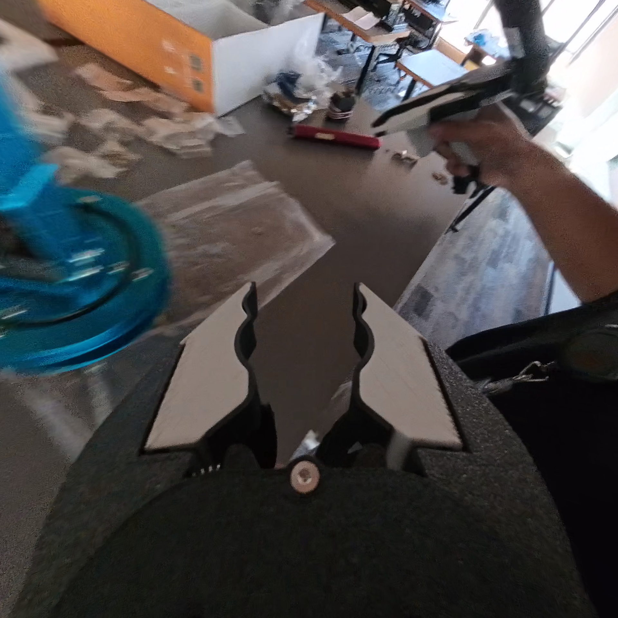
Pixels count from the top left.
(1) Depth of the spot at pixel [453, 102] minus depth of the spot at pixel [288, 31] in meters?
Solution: -0.122 m
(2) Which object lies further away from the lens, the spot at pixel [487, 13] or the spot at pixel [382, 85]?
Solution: the spot at pixel [487, 13]
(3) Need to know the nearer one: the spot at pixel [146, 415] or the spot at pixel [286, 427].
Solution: the spot at pixel [146, 415]
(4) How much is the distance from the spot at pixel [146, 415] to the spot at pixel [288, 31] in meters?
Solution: 0.593 m
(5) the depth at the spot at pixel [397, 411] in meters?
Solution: 0.068 m
